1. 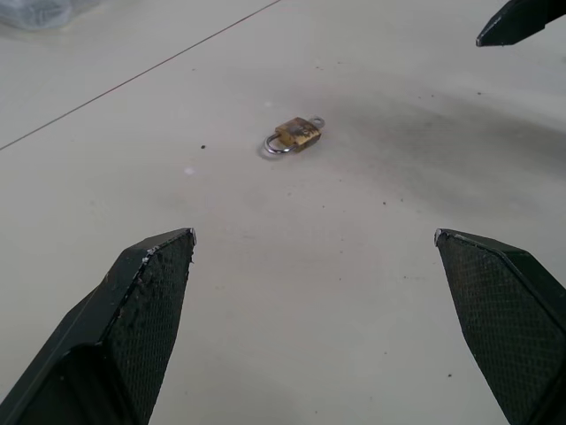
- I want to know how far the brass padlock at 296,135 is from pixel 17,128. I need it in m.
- 0.176 metres
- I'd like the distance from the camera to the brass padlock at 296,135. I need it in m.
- 0.233 metres
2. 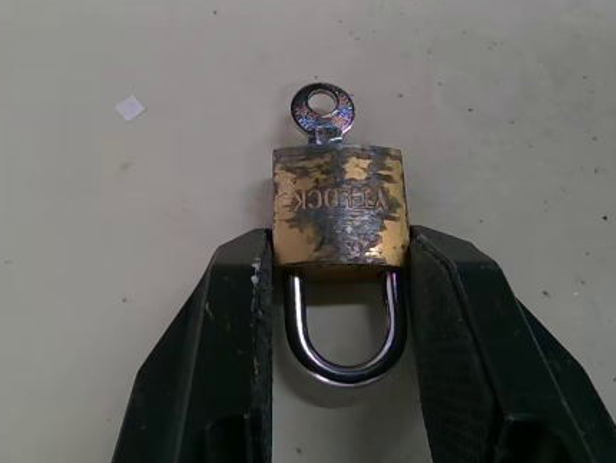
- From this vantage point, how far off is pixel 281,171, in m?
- 0.106 metres
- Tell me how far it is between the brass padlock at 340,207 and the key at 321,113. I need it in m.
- 0.024 metres
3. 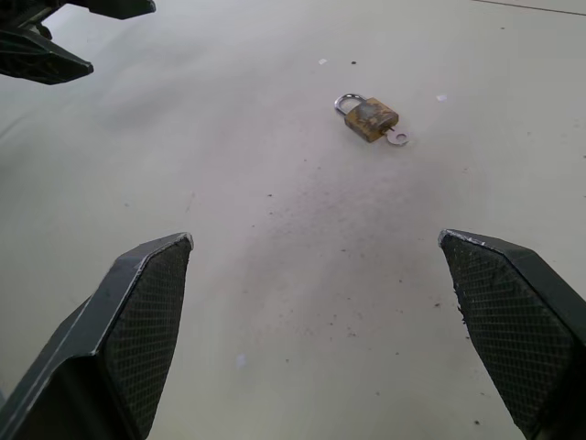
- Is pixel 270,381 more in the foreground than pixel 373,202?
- yes
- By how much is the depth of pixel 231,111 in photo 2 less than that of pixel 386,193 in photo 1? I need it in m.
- 0.100 metres
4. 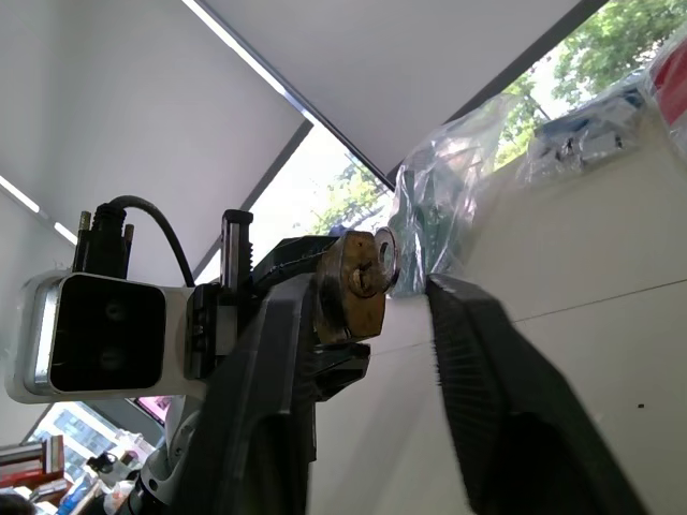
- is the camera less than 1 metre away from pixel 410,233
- yes
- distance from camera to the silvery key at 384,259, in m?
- 0.113 metres
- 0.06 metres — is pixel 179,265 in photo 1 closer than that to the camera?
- no
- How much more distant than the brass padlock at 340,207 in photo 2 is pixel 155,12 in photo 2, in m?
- 0.026 metres
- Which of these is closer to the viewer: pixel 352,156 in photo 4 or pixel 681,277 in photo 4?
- pixel 681,277 in photo 4
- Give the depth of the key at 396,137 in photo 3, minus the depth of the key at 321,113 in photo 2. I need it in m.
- 0.084 metres
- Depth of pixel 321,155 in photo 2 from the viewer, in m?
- 0.105 metres
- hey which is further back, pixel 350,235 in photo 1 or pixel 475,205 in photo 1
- pixel 475,205 in photo 1
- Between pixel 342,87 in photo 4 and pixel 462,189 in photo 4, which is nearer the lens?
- pixel 462,189 in photo 4
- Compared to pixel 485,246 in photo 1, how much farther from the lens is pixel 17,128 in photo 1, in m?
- 0.134 metres
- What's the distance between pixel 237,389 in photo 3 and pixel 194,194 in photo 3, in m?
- 0.120 metres
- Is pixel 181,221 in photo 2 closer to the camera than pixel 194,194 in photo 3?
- yes
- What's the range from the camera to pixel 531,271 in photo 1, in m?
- 0.070 metres
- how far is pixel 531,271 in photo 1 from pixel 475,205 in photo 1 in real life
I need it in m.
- 0.166 metres
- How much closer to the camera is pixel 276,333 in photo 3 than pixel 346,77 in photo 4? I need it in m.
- 0.648 metres
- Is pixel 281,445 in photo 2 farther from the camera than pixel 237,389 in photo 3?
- no
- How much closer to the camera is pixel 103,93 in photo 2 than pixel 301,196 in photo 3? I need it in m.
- 0.081 metres
